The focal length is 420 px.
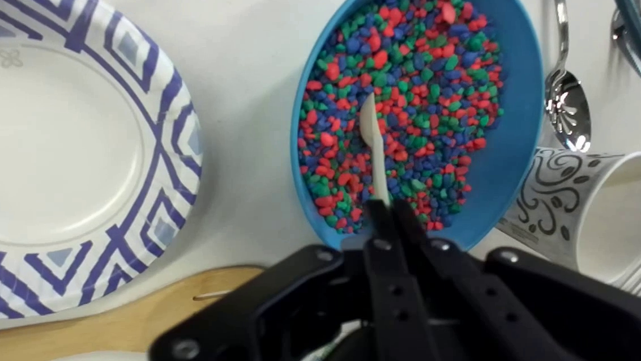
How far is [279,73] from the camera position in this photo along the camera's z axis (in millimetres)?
251

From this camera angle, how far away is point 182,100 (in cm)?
19.6

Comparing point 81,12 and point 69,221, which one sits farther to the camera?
point 69,221

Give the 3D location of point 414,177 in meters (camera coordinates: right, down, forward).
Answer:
(0.061, -0.002, 0.275)

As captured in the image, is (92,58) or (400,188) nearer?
(92,58)

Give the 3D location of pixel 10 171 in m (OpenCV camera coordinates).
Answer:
(-0.150, -0.004, 0.198)

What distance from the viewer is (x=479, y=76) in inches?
10.09

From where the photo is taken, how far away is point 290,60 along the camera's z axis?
25.1 cm

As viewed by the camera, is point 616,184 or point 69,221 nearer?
point 69,221

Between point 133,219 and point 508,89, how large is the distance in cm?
24.1

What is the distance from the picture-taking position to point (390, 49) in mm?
235

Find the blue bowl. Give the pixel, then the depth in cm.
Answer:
[522,109], 27.4 cm

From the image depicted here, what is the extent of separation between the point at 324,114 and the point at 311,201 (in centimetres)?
4.7

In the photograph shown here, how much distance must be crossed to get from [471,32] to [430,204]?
0.109 meters

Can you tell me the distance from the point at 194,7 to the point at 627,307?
222 mm

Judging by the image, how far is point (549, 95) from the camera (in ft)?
1.147

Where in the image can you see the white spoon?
[379, 164]

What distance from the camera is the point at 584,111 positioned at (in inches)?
14.48

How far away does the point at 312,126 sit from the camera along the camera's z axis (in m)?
0.222
